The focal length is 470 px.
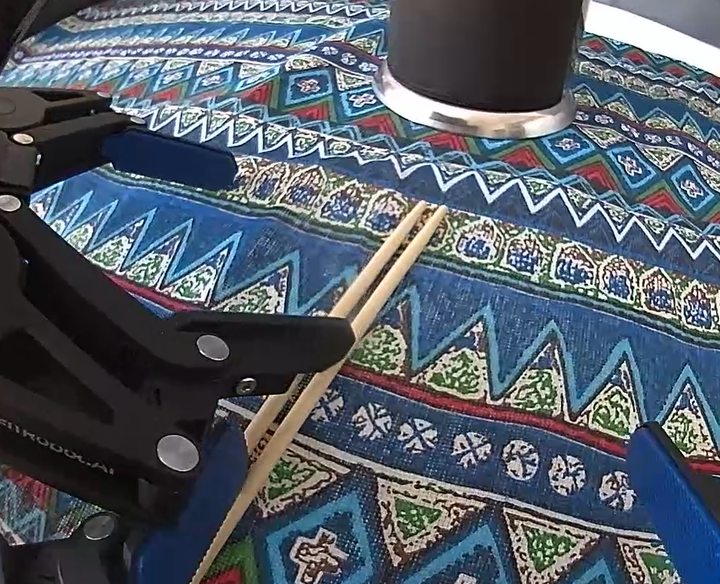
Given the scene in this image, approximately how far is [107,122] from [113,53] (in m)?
0.277

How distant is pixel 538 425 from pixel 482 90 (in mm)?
160

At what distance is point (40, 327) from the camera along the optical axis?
0.229 feet

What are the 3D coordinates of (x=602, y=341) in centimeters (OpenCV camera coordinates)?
(7.9, 1.6, 14.2)

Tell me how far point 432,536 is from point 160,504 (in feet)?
0.226

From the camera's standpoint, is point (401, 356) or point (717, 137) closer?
point (401, 356)

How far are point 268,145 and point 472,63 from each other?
0.104 meters

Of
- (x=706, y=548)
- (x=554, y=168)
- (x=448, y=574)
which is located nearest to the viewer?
(x=706, y=548)

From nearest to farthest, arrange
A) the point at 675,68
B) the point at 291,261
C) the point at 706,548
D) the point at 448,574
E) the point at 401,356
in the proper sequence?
the point at 706,548
the point at 448,574
the point at 401,356
the point at 291,261
the point at 675,68

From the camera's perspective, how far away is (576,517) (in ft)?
0.352

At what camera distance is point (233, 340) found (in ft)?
0.335

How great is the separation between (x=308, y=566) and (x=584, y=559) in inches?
2.83

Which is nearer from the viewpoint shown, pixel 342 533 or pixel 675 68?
pixel 342 533

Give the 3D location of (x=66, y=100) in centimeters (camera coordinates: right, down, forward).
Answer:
(-11.3, -7.1, 14.3)

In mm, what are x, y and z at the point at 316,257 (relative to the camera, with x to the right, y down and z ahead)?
(-16, -12, 171)

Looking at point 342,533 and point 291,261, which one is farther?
point 291,261

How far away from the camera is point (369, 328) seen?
0.151 meters

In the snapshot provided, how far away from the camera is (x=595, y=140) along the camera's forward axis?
0.712 ft

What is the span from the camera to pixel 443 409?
0.131m

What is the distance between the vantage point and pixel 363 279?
0.162 m

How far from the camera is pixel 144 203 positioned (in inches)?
7.73

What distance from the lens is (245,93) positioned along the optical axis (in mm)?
243

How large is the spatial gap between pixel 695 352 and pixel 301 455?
13.7 cm
